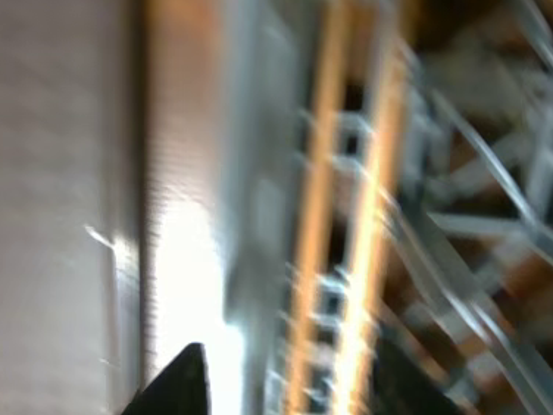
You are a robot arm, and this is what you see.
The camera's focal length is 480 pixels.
Q1. Guess how far the spot at pixel column 41, row 137 is from the lens. (Unit: metres) Number only.
A1. 0.202

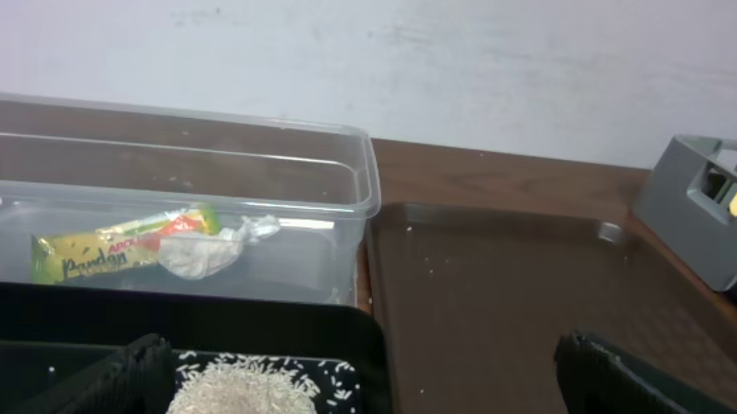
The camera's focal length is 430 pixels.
Q2. Guess how far the spot at pixel column 199, row 274 is from the lens. (Unit: metres) Number only.
A2. 0.307

